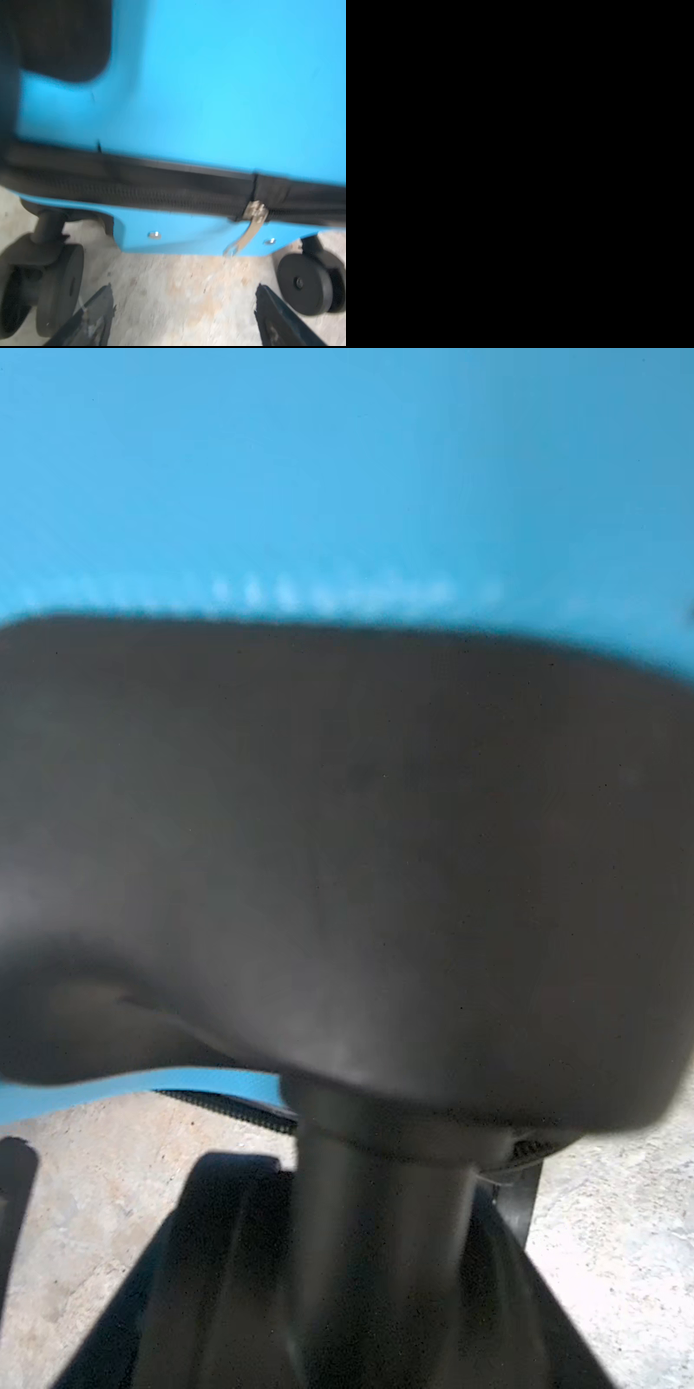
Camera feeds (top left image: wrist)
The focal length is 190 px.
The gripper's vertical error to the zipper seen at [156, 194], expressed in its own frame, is 3.5 cm up.
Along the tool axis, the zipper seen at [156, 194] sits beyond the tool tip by 2.8 cm.
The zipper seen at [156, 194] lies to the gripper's left.
